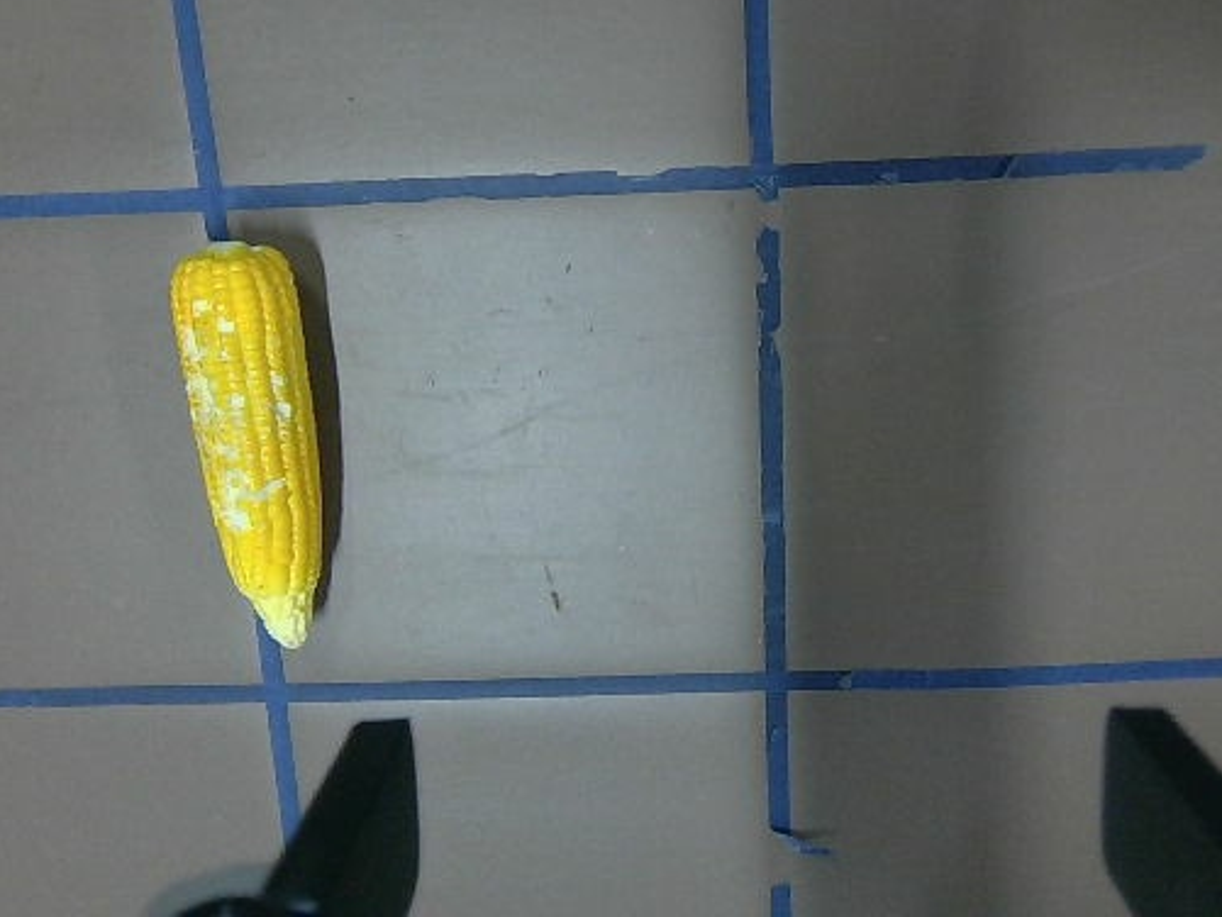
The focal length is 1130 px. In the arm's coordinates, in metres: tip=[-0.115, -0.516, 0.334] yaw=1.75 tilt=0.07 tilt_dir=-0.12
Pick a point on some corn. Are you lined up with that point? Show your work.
Corn: at (235, 301)
Where the gripper would land: (713, 326)
Offset right in the picture ≈ -0.188 m
Offset up in the picture ≈ 0.023 m
Picture right, in the arm's axes = (cos(yaw), sin(yaw)) = (cos(1.75), sin(1.75)) = (-0.178, 0.984)
Picture up, in the arm's axes = (-sin(yaw), cos(yaw)) = (-0.984, -0.178)
Move = offset right × picture right + offset up × picture up = -0.188 × (-0.178, 0.984) + 0.023 × (-0.984, -0.178) = (0.011, -0.189) m
New position = tip + move = (-0.115, -0.516) + (0.011, -0.189) = (-0.104, -0.705) m
Length of the move = √(0.011² + (-0.189)²) = 0.189 m
Lined up (within 0.02 m)? 0.189 ≥ 0.02, so no
